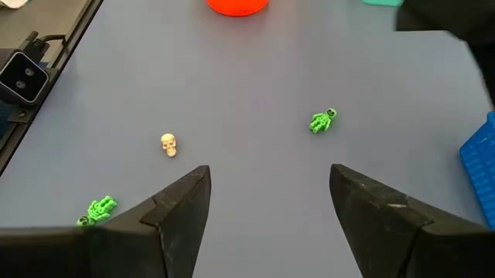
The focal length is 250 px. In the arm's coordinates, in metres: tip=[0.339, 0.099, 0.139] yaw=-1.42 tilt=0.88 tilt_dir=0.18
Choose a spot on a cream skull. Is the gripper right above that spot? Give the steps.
Cream skull: pixel (168, 143)
Where the gripper would land: (262, 233)
Gap right in the image: about -0.094 m
Gap up in the image: about 0.085 m
Image right, in the arm's axes = (cos(yaw), sin(yaw)) = (cos(-1.42), sin(-1.42)) = (0.150, -0.989)
Image up, in the arm's axes = (-sin(yaw), cos(yaw)) = (0.989, 0.150)
Move = gap right * image right + gap up * image up = -0.094 * (0.150, -0.989) + 0.085 * (0.989, 0.150) = (0.070, 0.106) m
Goal = tip + move = (0.339, 0.099) + (0.070, 0.106) = (0.409, 0.205) m
Length of the move = sqrt(0.070^2 + 0.106^2) = 0.127 m
Lined up (within 0.02 m)? 0.127 >= 0.02, so no
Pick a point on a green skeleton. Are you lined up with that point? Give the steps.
Green skeleton: pixel (322, 118)
Where the gripper would land: (262, 233)
Gap right in the image: about 0.067 m
Gap up in the image: about 0.116 m
Image right, in the arm's axes = (cos(yaw), sin(yaw)) = (cos(-1.42), sin(-1.42)) = (0.150, -0.989)
Image up, in the arm's axes = (-sin(yaw), cos(yaw)) = (0.989, 0.150)
Move = gap right * image right + gap up * image up = 0.067 * (0.150, -0.989) + 0.116 * (0.989, 0.150) = (0.125, -0.049) m
Goal = tip + move = (0.339, 0.099) + (0.125, -0.049) = (0.464, 0.050) m
Length of the move = sqrt(0.125^2 + (-0.049)^2) = 0.134 m
Lined up (within 0.02 m)? 0.134 >= 0.02, so no
